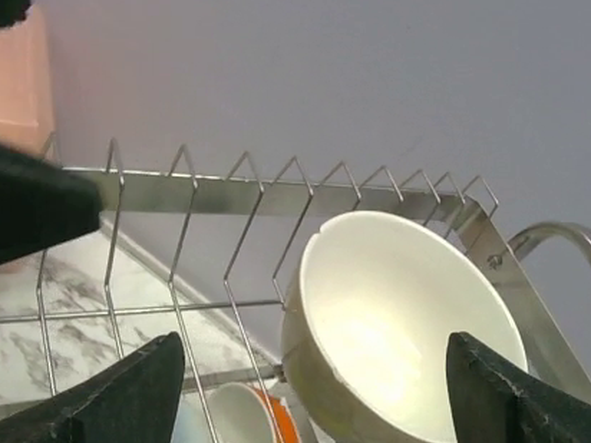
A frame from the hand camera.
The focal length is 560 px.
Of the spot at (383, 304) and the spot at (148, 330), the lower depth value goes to the spot at (383, 304).
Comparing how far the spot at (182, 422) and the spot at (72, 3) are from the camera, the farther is the spot at (72, 3).
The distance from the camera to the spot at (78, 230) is 11 centimetres.
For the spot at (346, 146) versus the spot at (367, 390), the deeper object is the spot at (346, 146).
